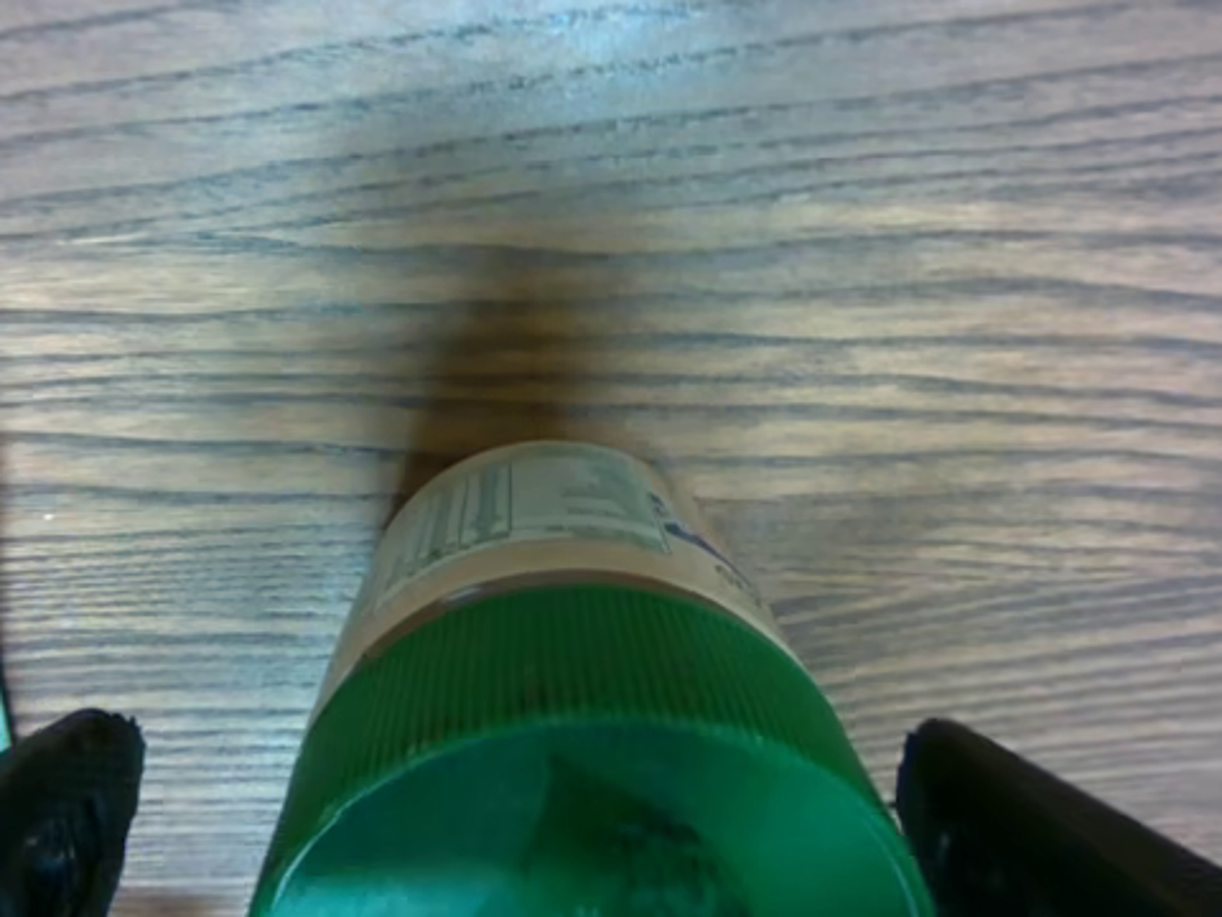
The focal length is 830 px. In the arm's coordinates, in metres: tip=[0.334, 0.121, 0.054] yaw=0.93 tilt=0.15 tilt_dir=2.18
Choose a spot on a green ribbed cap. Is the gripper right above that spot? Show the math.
Green ribbed cap: pixel (576, 755)
Going straight down, the gripper lands at: (509, 551)
Gap right in the image ≈ 0.004 m
Gap up in the image ≈ 0.018 m (measured parallel to the ground, though from here the point appears below the landing spot)
Image right, in the arm's axes = (cos(yaw), sin(yaw)) = (cos(0.93), sin(0.93)) = (0.598, 0.802)
Image up, in the arm's axes = (-sin(yaw), cos(yaw)) = (-0.802, 0.598)
Move = gap right × image right + gap up × image up = 0.004 × (0.598, 0.802) + 0.018 × (-0.802, 0.598) = (-0.012, 0.014) m
New position = tip + move = (0.334, 0.121) + (-0.012, 0.014) = (0.322, 0.135) m
Length of the move = √((-0.012)² + 0.014²) = 0.018 m
Lined up (within 0.02 m)? 0.018 < 0.02, so yes
